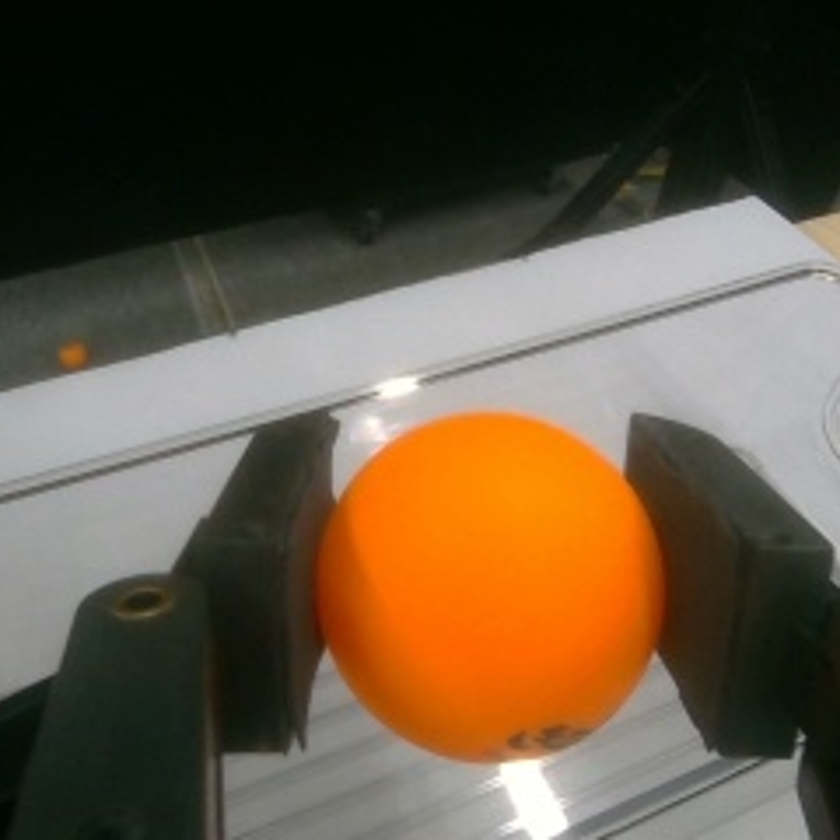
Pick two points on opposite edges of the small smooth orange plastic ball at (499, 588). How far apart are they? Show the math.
Real span ≈ 3.4 cm
Opposite edges: (320, 588), (663, 588)
Apparent span = 663 − 320 = 343 px
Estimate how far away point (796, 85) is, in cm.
116.2
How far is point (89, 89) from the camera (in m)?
0.964
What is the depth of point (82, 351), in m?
1.206
